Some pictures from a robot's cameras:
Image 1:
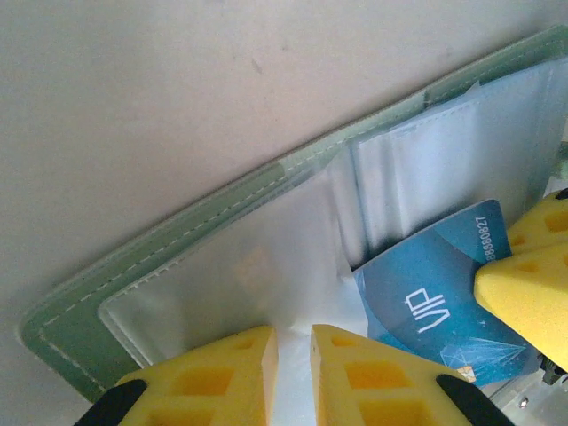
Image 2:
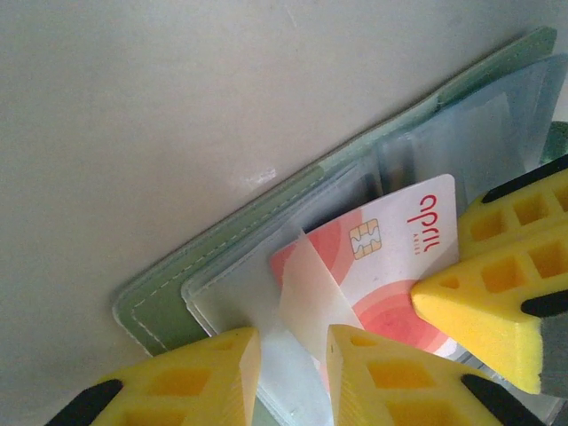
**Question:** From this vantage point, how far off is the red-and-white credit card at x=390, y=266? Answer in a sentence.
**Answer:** The depth is 10.5 centimetres.

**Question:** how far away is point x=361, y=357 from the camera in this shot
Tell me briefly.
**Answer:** Around 7.1 centimetres.

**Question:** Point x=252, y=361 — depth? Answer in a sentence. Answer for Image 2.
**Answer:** Its depth is about 8.5 centimetres.

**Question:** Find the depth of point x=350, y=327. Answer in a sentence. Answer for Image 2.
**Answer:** I'd say 8.7 centimetres.

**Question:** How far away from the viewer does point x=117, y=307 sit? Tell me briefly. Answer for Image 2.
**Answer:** About 7.4 centimetres.

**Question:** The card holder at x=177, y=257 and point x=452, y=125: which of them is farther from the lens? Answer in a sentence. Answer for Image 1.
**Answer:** Point x=452, y=125 is deeper.

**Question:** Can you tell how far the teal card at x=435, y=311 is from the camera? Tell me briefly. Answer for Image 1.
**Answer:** Looks like 11.4 centimetres.

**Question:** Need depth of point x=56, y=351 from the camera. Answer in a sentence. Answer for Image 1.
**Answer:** The camera is 7.0 centimetres from point x=56, y=351.

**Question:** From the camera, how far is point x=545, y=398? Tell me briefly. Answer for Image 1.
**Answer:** Maybe 32.5 centimetres.

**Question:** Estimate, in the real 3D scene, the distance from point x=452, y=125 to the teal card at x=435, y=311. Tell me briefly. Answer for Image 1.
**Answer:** Looks like 5.9 centimetres.

